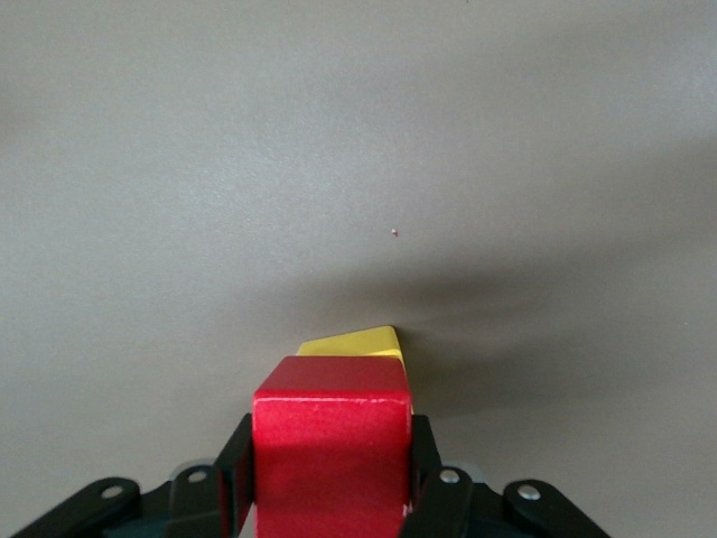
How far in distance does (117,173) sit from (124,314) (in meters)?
0.074

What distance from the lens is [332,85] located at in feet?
0.717

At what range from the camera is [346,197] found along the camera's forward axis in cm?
22.4

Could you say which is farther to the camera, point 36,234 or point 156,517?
point 36,234

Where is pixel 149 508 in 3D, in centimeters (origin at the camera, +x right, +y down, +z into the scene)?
(-5.3, 5.9, 10.8)

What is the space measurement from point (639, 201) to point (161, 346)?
0.866ft

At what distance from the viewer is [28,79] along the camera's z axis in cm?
21.7

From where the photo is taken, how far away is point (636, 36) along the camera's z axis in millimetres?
217

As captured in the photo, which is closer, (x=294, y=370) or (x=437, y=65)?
(x=294, y=370)

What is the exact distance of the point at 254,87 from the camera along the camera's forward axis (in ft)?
0.717

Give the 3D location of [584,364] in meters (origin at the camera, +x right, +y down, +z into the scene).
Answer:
(0.121, 0.049, 0.235)

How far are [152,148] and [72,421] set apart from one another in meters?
0.154

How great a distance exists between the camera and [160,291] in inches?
8.98

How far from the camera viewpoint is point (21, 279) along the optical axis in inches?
8.92

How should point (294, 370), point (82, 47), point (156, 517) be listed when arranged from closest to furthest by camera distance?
point (156, 517)
point (294, 370)
point (82, 47)

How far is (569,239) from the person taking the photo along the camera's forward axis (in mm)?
228

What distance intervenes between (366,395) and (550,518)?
5.8 centimetres

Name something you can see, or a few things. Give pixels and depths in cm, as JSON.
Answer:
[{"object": "yellow block", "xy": [361, 343], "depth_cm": 20.9}, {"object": "bench", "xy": [359, 168], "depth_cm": 22.3}, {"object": "red block", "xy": [333, 450], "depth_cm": 13.4}]
